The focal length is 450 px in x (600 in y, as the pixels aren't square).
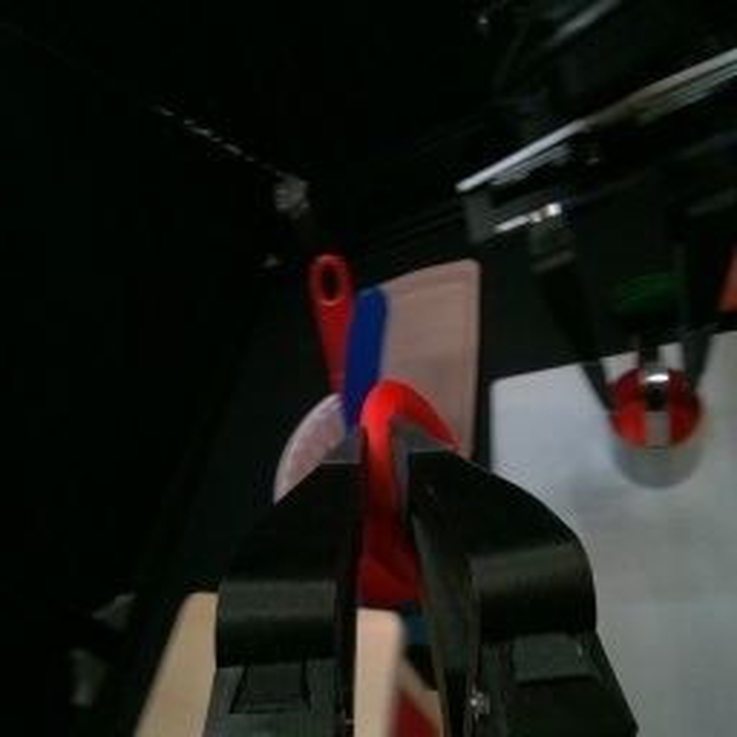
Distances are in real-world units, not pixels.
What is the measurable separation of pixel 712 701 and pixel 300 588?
10.37 inches

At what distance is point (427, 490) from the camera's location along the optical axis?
9.9 cm

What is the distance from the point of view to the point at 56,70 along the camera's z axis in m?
0.470

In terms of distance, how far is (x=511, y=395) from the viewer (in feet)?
1.253

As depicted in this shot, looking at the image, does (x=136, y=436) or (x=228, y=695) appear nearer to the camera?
(x=228, y=695)

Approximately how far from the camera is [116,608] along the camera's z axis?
449mm

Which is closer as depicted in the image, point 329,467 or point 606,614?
point 329,467

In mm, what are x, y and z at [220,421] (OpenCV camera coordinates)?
(-200, 47, 594)

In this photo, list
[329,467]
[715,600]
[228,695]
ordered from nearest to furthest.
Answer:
[228,695] < [329,467] < [715,600]

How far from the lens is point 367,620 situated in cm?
23.0

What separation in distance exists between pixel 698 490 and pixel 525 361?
158 mm

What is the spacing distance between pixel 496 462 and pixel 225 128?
600 millimetres

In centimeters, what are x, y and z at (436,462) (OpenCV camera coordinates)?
(1.6, 1.6, 11.0)

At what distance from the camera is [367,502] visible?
0.424ft

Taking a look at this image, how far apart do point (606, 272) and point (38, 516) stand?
0.554m

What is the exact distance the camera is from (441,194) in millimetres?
649

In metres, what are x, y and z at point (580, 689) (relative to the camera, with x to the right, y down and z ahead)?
(0.031, 0.035, 0.066)

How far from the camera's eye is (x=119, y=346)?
1.640ft

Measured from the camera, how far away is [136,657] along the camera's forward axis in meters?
0.438

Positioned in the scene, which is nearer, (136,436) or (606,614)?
(606,614)

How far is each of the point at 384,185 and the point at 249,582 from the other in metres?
0.719

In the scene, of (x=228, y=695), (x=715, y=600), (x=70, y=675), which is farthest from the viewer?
(x=70, y=675)

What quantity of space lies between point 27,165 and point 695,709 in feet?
2.013
